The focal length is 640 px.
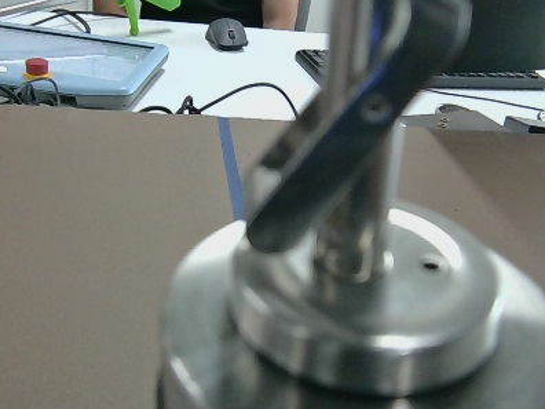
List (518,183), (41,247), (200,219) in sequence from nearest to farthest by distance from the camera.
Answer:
1. (41,247)
2. (200,219)
3. (518,183)

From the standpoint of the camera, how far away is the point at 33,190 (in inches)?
17.74

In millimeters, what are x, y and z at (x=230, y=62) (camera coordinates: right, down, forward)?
(-70, -237, 1054)

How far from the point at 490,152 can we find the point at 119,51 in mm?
582

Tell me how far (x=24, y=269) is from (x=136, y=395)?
119mm

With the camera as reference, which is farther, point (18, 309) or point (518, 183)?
point (518, 183)

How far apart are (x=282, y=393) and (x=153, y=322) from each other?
0.753 ft

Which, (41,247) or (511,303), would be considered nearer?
(511,303)

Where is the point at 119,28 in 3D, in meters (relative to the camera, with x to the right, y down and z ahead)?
(-0.275, -0.316, 1.121)

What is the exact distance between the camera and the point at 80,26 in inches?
42.15

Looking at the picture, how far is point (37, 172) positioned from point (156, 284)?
0.157m

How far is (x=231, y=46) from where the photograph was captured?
43.53 inches

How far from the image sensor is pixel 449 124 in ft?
2.465

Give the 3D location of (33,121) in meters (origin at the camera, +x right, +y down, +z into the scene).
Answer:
(-0.207, -0.072, 0.544)

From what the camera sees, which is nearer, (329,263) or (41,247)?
(329,263)

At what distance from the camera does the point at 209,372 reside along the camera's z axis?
138 mm

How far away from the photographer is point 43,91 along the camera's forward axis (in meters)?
0.781

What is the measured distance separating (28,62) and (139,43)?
216 millimetres

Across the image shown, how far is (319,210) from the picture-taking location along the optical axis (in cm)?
14.0

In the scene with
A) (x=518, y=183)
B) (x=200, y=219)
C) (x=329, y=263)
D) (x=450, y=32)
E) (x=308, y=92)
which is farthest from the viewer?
(x=308, y=92)

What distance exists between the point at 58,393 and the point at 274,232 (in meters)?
0.206

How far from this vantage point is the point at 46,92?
0.781 metres

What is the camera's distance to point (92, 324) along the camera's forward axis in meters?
0.345
